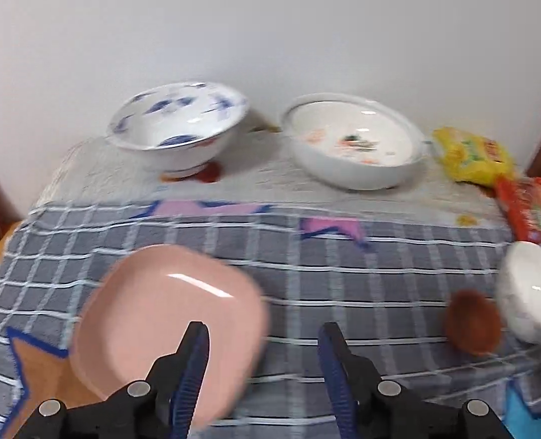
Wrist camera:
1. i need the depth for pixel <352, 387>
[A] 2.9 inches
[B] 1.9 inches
A
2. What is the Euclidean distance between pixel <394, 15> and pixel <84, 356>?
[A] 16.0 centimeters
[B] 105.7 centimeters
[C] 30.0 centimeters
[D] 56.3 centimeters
D
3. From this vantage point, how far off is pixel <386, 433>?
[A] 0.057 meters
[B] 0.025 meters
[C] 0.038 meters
A
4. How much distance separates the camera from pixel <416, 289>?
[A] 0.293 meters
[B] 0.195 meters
A
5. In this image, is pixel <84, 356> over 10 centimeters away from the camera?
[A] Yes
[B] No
A
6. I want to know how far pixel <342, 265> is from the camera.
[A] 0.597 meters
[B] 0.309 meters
B
